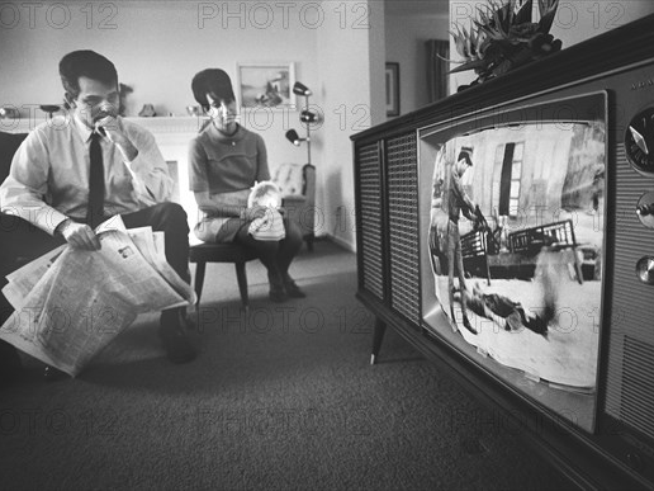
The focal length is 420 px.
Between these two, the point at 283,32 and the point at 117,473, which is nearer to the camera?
the point at 117,473

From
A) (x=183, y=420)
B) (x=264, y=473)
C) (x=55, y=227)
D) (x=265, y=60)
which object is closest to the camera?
(x=264, y=473)

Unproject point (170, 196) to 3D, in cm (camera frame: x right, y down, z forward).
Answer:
(-66, -21, 176)

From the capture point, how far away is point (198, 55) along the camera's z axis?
3026 mm

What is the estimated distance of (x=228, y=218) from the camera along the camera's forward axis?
6.72 feet

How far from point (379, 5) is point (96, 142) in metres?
2.37

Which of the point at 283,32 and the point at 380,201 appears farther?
the point at 283,32

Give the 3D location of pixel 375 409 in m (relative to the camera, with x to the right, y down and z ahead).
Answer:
(0.13, 0.43, 1.10)

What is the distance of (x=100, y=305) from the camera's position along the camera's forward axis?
1.36m

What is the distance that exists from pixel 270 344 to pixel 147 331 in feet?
1.92

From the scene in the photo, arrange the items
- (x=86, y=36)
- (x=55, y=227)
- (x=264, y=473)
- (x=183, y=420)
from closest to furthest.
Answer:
1. (x=264, y=473)
2. (x=183, y=420)
3. (x=55, y=227)
4. (x=86, y=36)

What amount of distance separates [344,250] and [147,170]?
7.45ft

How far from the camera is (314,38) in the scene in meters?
4.19

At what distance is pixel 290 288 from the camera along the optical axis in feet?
7.60

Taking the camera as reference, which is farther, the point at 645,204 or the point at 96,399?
the point at 96,399

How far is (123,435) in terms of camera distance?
101cm

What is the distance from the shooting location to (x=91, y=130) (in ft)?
4.99

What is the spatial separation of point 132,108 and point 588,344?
3660 millimetres

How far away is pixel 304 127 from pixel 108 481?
3864 millimetres

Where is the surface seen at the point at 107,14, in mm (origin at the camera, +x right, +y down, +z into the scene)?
(-1126, -1181, 2115)

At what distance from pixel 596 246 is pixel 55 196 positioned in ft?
5.51

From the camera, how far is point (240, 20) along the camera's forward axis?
11.0 feet

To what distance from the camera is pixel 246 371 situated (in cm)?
137
